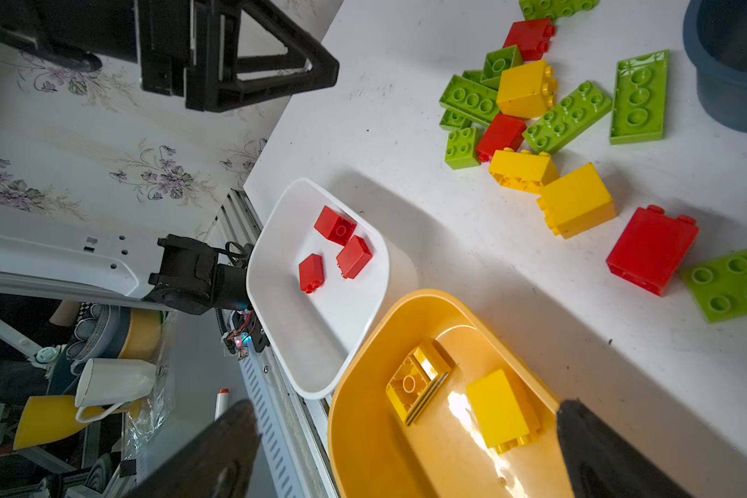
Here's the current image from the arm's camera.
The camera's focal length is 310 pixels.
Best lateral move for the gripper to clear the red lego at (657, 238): left.
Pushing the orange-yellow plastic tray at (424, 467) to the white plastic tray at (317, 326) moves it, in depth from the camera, farther
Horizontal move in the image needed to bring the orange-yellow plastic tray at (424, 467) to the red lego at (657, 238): right.
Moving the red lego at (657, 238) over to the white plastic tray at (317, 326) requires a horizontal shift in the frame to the left.
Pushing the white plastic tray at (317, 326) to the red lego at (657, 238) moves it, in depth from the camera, closer
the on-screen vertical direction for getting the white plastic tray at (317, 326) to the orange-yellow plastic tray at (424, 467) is down
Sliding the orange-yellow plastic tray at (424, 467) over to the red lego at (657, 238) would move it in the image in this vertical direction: up.
